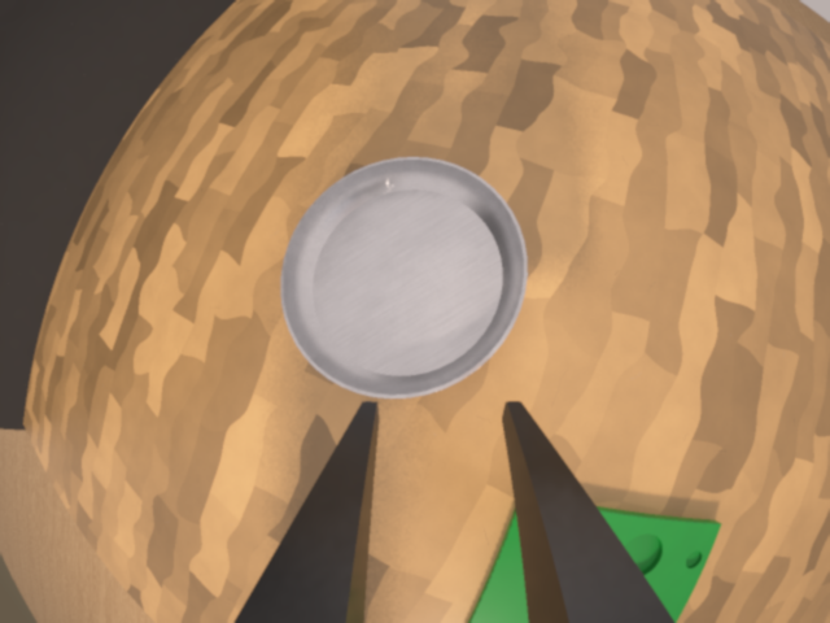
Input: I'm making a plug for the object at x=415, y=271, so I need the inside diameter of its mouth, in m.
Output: 0.139
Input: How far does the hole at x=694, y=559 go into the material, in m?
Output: 0.004
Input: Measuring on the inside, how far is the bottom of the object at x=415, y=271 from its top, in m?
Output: 0.019
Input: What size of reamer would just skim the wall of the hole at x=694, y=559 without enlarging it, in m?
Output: 0.012
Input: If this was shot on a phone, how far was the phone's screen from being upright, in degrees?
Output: 73
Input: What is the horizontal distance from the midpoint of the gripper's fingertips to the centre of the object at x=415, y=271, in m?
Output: 0.081
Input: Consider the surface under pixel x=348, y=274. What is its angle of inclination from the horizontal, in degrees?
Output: 0
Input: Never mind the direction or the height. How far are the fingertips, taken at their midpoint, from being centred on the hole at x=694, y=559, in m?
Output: 0.185
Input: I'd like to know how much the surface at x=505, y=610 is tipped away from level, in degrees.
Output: 0
